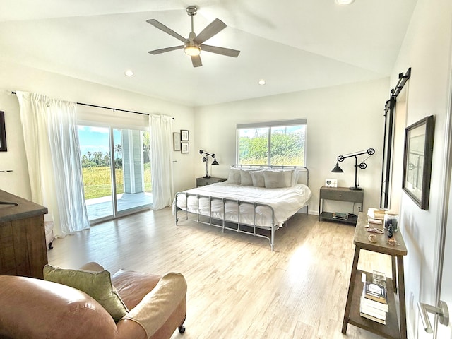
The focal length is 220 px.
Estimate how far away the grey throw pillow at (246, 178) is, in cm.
483.2
